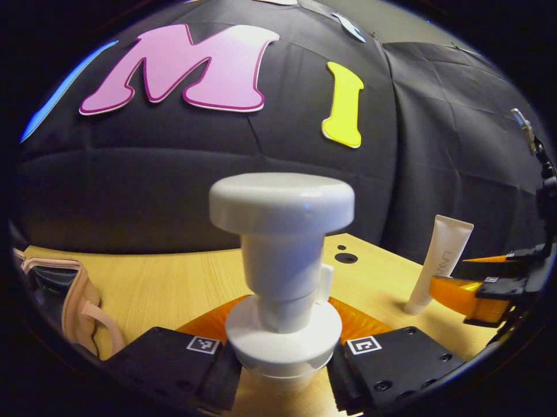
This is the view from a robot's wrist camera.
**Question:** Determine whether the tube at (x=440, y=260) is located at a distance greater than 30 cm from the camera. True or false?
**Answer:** false

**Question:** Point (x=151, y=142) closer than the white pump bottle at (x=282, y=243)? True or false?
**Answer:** false

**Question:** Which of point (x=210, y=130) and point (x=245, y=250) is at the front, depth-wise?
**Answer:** point (x=245, y=250)

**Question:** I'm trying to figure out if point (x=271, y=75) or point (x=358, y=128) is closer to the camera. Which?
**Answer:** point (x=271, y=75)

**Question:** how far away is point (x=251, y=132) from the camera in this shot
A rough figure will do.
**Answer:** 33 cm

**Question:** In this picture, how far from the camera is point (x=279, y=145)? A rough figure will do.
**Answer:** 37 cm

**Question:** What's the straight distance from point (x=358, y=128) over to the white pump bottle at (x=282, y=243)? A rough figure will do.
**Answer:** 52 cm

